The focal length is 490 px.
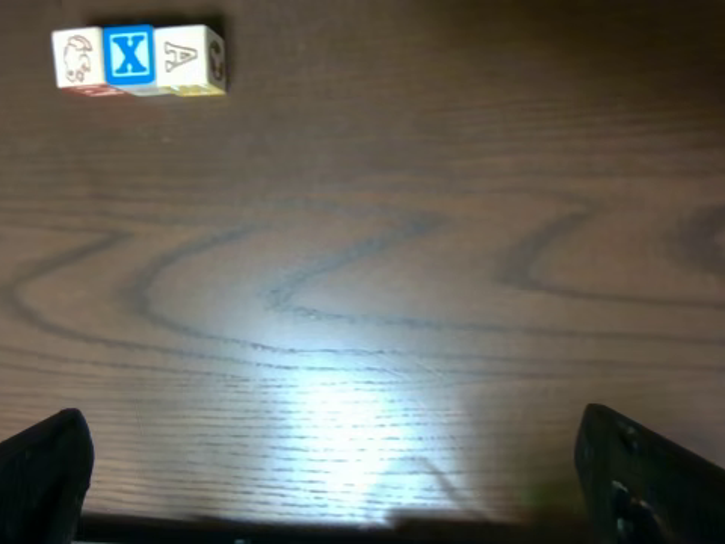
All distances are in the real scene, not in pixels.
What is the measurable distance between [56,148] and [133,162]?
5.3 cm

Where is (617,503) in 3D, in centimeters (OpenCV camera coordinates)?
(4.3, 4.0, 8.7)

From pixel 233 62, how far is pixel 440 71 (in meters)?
0.119

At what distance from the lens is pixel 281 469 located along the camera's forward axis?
31.9 cm

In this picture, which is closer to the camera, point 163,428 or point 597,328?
point 597,328

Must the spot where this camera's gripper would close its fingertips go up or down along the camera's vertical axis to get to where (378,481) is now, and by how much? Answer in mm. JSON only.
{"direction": "down", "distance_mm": 99}

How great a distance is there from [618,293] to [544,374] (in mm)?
61

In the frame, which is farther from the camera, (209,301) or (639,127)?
(209,301)

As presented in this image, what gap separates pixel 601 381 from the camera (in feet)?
0.968

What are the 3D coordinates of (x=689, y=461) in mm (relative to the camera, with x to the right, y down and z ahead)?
(46, 27, 73)

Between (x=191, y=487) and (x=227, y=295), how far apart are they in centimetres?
13.9

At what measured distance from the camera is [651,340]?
0.289 meters

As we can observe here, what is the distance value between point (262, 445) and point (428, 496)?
11.1 cm

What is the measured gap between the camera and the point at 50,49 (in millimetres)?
286

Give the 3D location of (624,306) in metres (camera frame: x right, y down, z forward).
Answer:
(0.147, 0.019, 0.287)

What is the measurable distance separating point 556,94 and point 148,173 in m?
0.240

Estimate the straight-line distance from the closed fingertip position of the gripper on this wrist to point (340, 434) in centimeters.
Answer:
22.8

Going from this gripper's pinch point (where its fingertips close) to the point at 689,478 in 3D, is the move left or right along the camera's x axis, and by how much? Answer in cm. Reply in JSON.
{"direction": "right", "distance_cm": 5.3}

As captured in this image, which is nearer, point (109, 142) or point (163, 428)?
point (109, 142)

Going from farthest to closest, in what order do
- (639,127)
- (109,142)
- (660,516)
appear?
(109,142) → (639,127) → (660,516)

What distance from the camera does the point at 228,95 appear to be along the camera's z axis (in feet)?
0.930

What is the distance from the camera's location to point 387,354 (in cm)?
30.1

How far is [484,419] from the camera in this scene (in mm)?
304

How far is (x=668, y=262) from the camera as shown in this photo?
0.282 m

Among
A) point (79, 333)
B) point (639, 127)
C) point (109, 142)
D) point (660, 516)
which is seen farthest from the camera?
point (79, 333)

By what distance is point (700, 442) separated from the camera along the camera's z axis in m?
0.296

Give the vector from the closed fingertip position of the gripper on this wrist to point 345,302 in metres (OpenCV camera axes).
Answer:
(-0.003, -0.016, 0.203)
